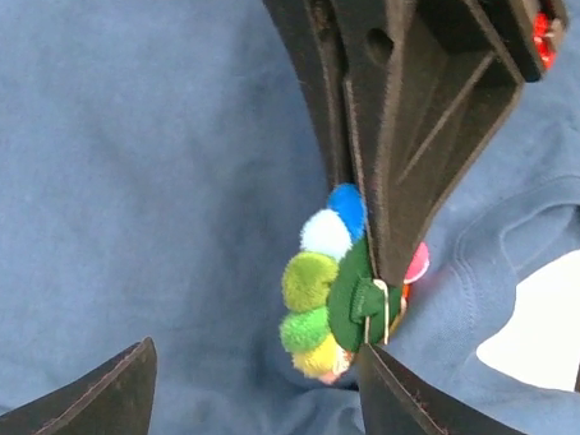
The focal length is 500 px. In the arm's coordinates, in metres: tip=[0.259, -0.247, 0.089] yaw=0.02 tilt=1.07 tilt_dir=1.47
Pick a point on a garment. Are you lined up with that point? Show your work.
Garment: pixel (93, 169)
Going straight down, the gripper lands at: (227, 365)
Gap right in the image ~ -0.059 m
Gap up in the image ~ 0.082 m
Image right, in the arm's axes = (cos(yaw), sin(yaw)) = (cos(0.02), sin(0.02)) = (1.000, 0.020)
Image up, in the arm's axes = (-sin(yaw), cos(yaw)) = (-0.020, 1.000)
Move = gap right * image right + gap up * image up = -0.059 * (1.000, 0.020) + 0.082 * (-0.020, 1.000) = (-0.061, 0.081) m
Target = tip + move = (0.259, -0.247) + (-0.061, 0.081) = (0.198, -0.166) m
Length of the move = sqrt((-0.061)**2 + 0.081**2) = 0.101 m
Lined up (within 0.02 m)? 0.101 >= 0.02, so no
